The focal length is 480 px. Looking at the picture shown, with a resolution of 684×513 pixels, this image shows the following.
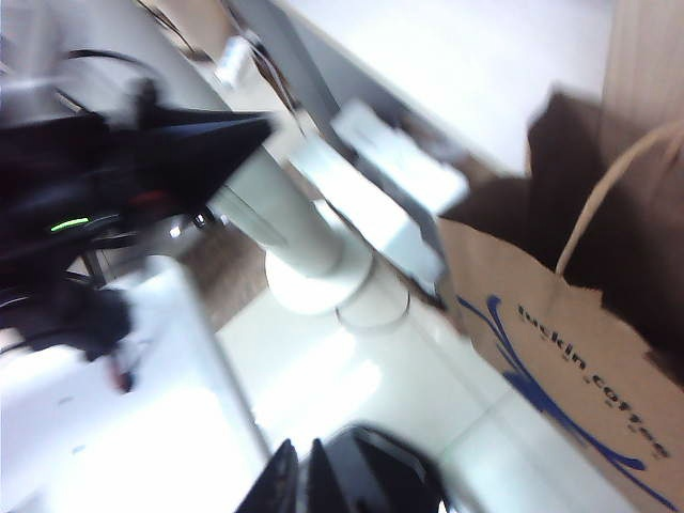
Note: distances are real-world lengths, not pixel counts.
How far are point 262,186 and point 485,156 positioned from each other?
1.753 ft

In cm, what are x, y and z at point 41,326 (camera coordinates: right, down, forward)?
(-23.8, 5.6, 37.9)

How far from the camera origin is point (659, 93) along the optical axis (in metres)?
0.251

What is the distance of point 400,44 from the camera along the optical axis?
19.00 inches

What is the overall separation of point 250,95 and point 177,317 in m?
1.250

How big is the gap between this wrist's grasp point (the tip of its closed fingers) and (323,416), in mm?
1045

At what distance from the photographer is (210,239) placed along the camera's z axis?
58.55 inches

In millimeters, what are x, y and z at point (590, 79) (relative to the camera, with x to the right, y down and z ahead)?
(197, -143, 398)

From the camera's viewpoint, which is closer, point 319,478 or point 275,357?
point 319,478

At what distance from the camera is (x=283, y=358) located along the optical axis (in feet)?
3.906

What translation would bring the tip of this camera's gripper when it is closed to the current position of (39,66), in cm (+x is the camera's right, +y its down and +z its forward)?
(-13.7, -12.6, 13.5)

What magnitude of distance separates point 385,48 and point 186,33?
1317mm

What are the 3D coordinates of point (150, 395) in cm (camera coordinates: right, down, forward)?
(-17.6, 12.5, 43.4)

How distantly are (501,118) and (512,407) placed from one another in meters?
0.677

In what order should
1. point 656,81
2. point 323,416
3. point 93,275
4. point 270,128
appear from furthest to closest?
point 323,416 → point 93,275 → point 270,128 → point 656,81

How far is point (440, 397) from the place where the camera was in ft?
3.302

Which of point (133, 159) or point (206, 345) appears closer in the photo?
point (133, 159)

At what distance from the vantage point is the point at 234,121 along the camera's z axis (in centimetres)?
29.4

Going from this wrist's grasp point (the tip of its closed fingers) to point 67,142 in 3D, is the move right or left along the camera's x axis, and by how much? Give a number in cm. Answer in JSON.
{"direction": "left", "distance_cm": 15.5}

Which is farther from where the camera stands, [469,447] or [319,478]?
[469,447]

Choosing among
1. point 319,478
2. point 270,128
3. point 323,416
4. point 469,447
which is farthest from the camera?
point 323,416

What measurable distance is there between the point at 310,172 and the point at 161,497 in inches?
20.21

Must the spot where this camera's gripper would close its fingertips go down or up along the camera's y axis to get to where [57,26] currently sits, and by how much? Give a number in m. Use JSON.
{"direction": "up", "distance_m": 0.147}

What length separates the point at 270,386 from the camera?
1.171 meters

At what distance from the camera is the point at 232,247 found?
56.90 inches

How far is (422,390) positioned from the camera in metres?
1.026

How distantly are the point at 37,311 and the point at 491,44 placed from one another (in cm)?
43.7
